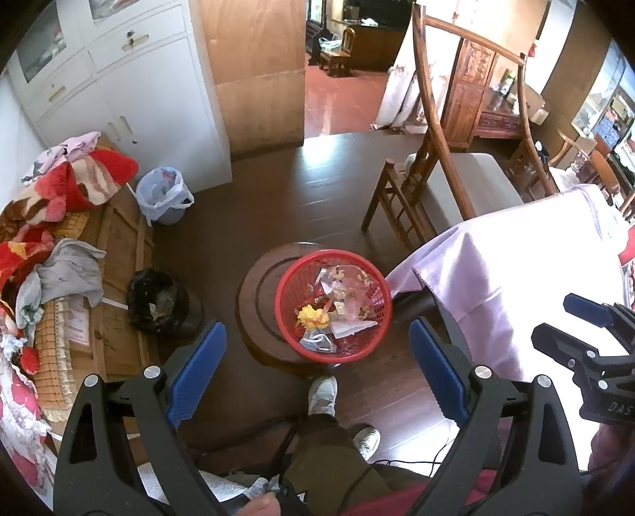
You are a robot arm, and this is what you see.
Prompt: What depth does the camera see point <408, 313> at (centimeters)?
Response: 53.4

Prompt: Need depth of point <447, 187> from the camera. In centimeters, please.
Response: 65.9

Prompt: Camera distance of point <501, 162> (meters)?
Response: 1.456

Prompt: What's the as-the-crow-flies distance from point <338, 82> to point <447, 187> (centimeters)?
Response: 238.9

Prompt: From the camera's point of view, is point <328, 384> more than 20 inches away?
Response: Yes.

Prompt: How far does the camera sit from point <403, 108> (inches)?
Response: 62.4

